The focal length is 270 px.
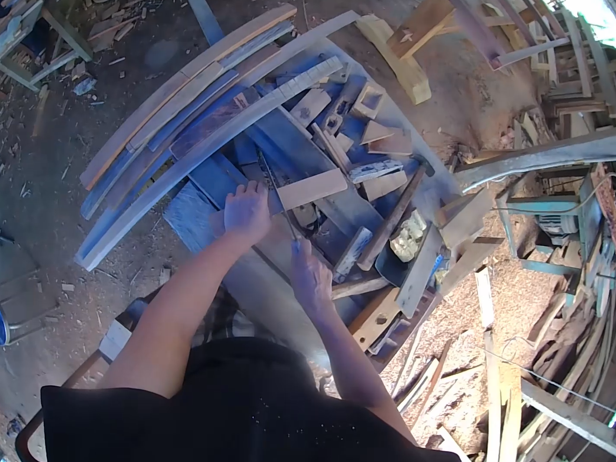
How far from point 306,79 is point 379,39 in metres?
1.043

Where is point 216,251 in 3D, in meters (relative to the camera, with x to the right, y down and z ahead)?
(-0.133, 0.030, 0.372)

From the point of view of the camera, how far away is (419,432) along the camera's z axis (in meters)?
1.382

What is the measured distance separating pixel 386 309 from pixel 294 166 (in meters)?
0.411

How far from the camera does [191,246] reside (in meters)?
0.577

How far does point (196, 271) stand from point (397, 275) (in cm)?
48.4

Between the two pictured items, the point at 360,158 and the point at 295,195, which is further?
the point at 360,158

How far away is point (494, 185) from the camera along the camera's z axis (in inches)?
57.55

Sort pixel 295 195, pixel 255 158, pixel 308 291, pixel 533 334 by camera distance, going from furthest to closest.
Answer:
pixel 533 334
pixel 255 158
pixel 295 195
pixel 308 291

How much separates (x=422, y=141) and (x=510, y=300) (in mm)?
1687

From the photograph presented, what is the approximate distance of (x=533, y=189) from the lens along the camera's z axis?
1500mm

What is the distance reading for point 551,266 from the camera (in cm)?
136.3

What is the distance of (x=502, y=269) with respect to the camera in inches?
58.77

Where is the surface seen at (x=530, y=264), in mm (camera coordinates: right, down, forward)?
(1610, 233, 1423)

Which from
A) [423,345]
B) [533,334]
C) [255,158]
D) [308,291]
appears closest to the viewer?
[308,291]

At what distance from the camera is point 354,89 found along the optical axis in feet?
2.105

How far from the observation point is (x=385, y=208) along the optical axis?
680mm

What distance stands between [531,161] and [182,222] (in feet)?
4.314

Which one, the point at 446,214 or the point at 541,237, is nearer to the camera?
the point at 446,214

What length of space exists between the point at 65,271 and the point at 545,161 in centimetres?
234.2

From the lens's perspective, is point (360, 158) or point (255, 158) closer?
point (255, 158)

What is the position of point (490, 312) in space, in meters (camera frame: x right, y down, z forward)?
(1.305, 0.570, 1.513)

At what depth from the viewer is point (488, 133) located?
1.515m
